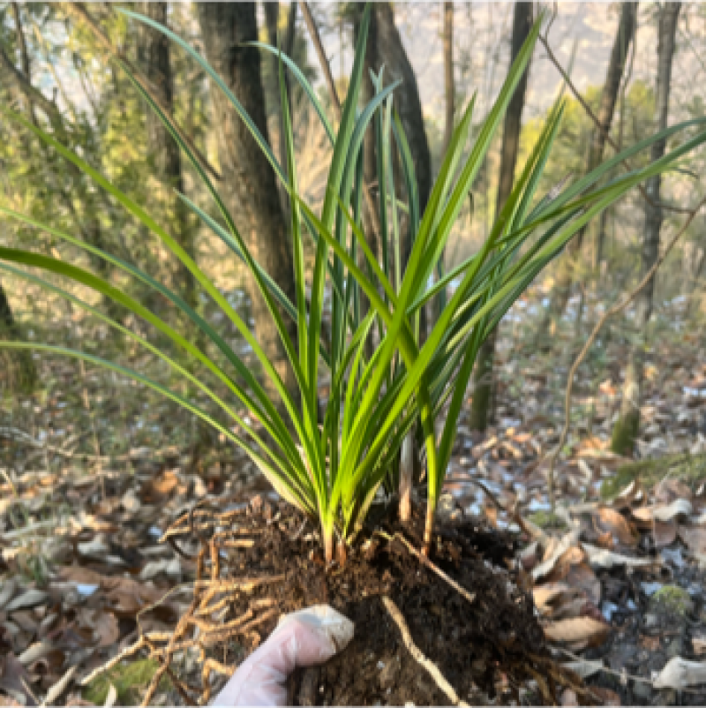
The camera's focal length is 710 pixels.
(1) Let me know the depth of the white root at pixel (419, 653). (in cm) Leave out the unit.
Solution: 29.0
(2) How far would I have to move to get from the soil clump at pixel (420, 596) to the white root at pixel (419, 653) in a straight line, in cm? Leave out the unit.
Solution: 2.5
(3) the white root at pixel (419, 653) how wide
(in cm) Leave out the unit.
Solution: 0.4
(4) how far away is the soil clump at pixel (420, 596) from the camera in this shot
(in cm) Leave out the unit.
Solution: 30.9
